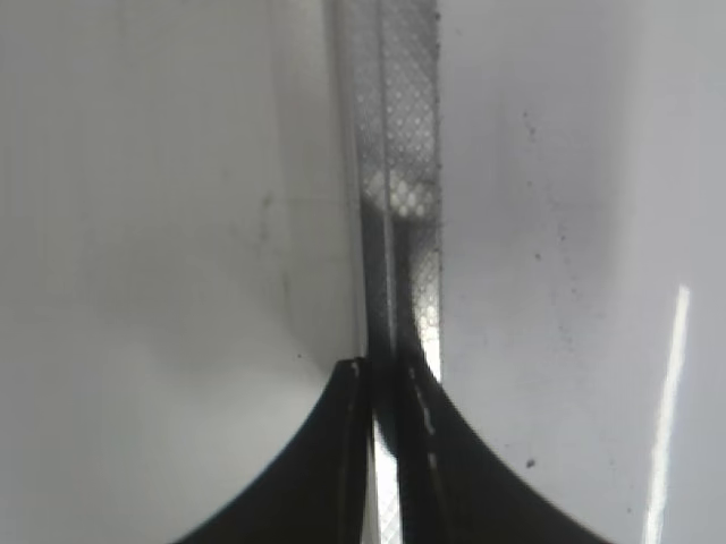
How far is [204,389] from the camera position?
0.124m

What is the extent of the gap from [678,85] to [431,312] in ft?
0.225

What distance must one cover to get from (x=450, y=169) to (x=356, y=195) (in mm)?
20

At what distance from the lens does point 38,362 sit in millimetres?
117

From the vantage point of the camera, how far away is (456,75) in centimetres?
10.7

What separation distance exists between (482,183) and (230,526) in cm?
7.7

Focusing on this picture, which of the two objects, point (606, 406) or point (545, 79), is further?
point (606, 406)

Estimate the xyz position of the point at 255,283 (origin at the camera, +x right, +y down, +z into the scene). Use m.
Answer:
(-0.023, 0.007, 0.121)

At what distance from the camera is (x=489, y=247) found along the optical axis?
0.116 metres

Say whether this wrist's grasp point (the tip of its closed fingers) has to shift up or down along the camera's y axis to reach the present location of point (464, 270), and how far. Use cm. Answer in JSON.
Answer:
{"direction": "up", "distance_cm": 2.8}

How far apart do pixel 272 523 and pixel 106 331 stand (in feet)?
0.228

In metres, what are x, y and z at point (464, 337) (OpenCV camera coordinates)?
(0.023, 0.019, 0.127)

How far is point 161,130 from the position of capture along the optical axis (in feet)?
0.350

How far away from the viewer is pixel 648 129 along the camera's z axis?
11.6 cm

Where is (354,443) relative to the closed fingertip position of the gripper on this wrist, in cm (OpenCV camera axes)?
(-0.4, -0.2, -3.4)

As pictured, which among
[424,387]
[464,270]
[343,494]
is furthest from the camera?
[464,270]

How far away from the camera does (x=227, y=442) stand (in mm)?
128

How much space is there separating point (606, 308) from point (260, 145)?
0.083m

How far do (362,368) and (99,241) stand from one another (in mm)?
58

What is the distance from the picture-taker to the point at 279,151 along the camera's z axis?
112 millimetres

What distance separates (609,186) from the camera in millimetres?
119

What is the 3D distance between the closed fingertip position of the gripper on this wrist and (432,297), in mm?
26

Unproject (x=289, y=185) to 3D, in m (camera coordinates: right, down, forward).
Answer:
(-0.015, -0.014, 0.115)

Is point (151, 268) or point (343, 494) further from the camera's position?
point (151, 268)

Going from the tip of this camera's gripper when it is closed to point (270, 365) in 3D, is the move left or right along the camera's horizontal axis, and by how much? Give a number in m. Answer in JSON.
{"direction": "left", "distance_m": 0.023}

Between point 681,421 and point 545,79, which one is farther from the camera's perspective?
point 681,421

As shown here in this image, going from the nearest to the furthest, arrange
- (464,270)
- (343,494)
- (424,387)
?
1. (343,494)
2. (424,387)
3. (464,270)
